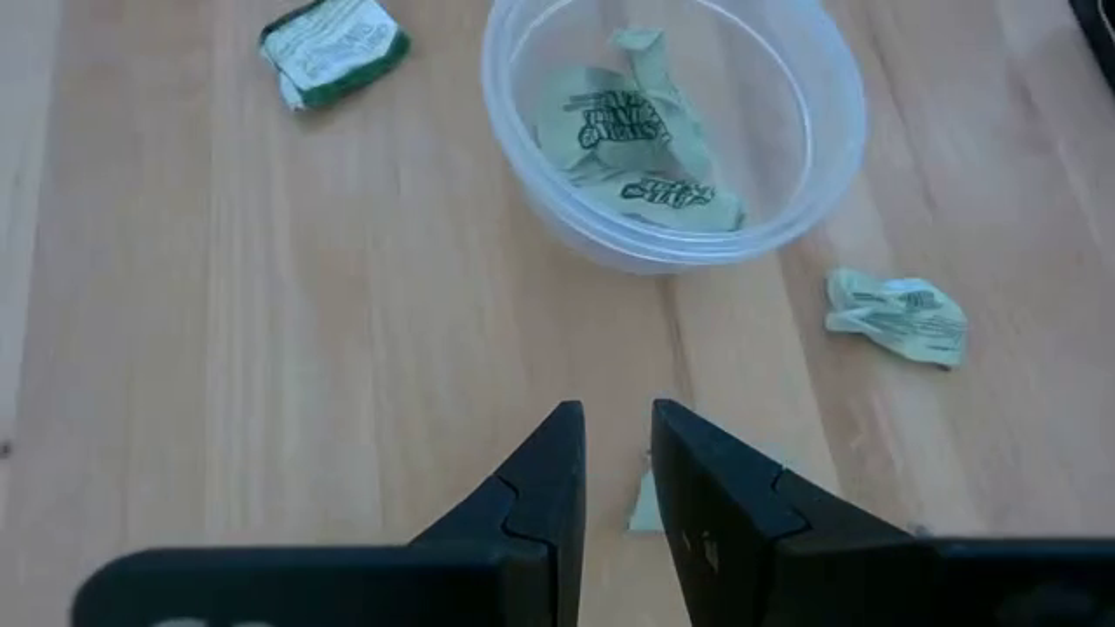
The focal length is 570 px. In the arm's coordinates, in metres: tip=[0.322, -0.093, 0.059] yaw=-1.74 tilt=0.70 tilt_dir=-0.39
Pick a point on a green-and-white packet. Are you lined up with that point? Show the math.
Green-and-white packet: pixel (896, 310)
Spot straight below the gripper: (559, 452)
Offset right in the image ≈ 0.114 m
Offset up in the image ≈ 0.048 m
Image right, in the arm's axes = (cos(yaw), sin(yaw)) = (cos(-1.74), sin(-1.74)) = (-0.168, -0.986)
Image up, in the arm's axes = (-sin(yaw), cos(yaw)) = (0.986, -0.168)
Move = offset right * image right + offset up * image up = 0.114 * (-0.168, -0.986) + 0.048 * (0.986, -0.168) = (0.028, -0.120) m
Target = tip + move = (0.322, -0.093) + (0.028, -0.120) = (0.350, -0.213) m
Distance to move = sqrt(0.028^2 + (-0.120)^2) = 0.123 m
Lined up (within 0.02 m)? 0.123 >= 0.02, so no
